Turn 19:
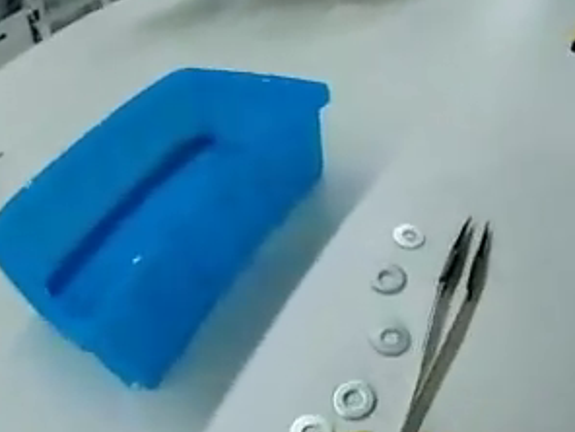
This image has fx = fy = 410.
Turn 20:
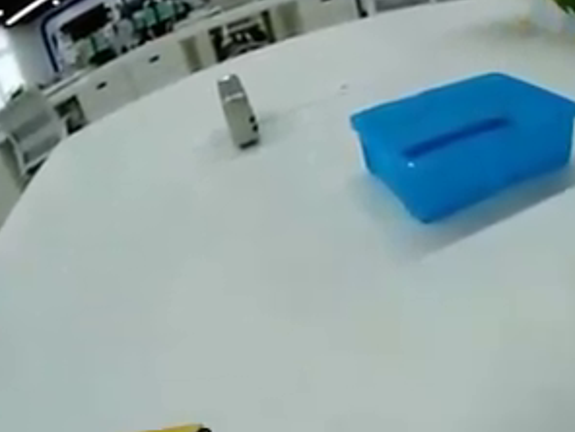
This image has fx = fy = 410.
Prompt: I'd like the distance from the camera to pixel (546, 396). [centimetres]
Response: 15.7 cm

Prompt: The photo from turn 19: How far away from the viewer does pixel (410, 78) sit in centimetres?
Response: 32.2 cm

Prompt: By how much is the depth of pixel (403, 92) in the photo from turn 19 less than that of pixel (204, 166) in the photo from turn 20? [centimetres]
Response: 20.2 cm

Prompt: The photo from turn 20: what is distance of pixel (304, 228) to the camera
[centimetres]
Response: 33.4 cm

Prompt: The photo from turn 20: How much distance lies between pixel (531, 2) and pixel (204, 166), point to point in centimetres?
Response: 69.0 cm

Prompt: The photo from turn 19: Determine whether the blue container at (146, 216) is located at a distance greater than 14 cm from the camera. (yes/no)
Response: Yes

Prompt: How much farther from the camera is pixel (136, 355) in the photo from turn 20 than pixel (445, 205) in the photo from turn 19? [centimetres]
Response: 7.6 cm

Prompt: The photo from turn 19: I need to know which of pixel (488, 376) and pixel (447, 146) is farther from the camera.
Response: Pixel (447, 146)

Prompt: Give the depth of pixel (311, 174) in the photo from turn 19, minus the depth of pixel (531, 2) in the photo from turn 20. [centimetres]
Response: -40.8 cm

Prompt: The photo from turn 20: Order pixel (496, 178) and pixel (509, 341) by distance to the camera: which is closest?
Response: Pixel (509, 341)

